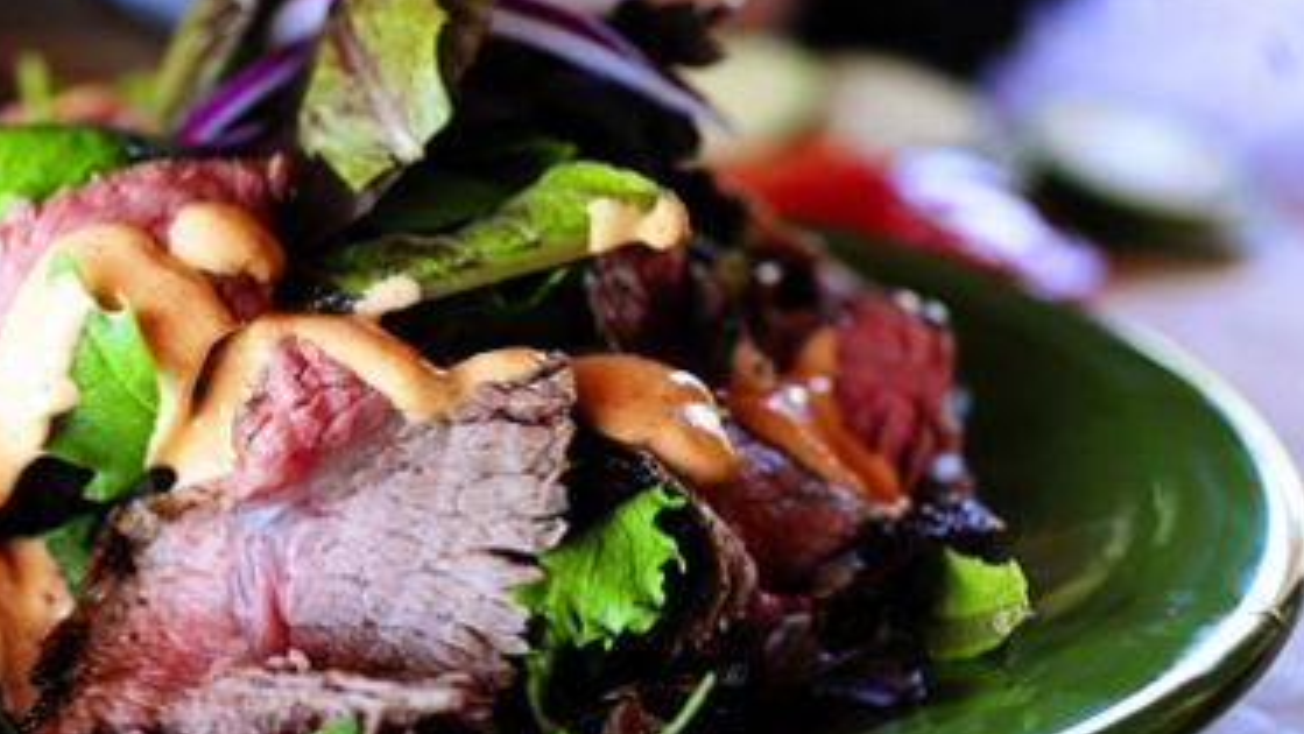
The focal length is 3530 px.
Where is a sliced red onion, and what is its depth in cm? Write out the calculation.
Position in the image: (603, 64)
Edges: (494, 12), (725, 120)
Apparent span = √((725 - 494)² + (120 - 12)²) = 255 px
Real span ≈ 3.5 cm
Depth = focal length · real span / apparent span = 3530 · 3.5 / 255 = 48.5 cm
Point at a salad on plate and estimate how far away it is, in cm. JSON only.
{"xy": [267, 403], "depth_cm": 41.8}
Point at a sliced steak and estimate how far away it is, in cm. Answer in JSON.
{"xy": [305, 592], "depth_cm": 41.8}
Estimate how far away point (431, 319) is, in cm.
44.6
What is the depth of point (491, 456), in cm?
41.6
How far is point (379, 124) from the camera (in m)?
0.45
